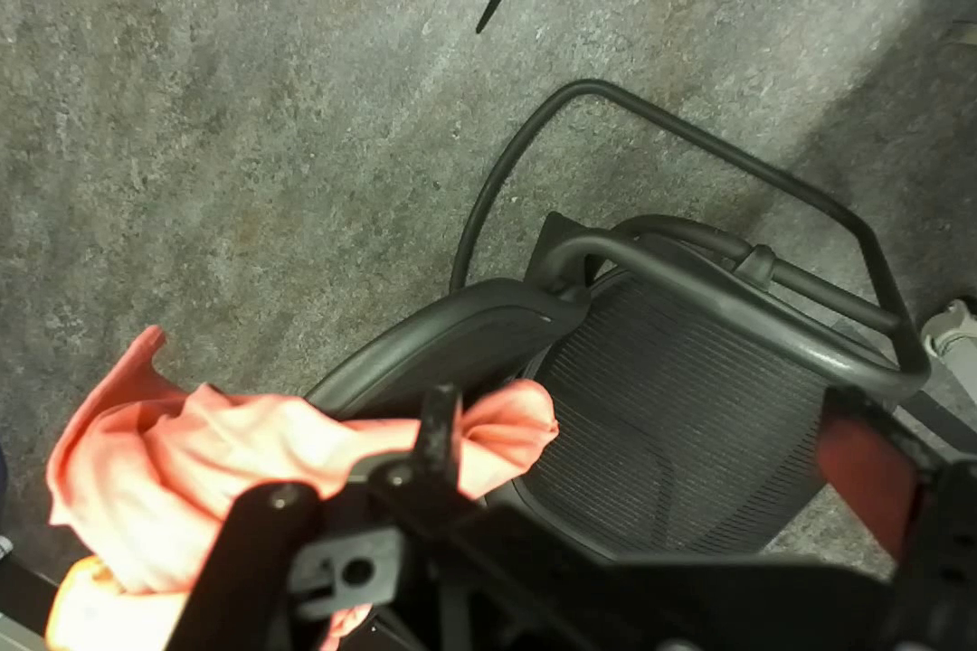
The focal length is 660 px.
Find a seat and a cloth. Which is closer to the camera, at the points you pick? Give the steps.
Seat: pixel (682, 364), depth ≈ 87.0 cm
Cloth: pixel (164, 448), depth ≈ 36.3 cm
Depths: 36.3 < 87.0
Closer to the camera: cloth
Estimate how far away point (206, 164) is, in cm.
138.1
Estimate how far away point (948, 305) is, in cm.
117.4
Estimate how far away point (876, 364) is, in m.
0.57
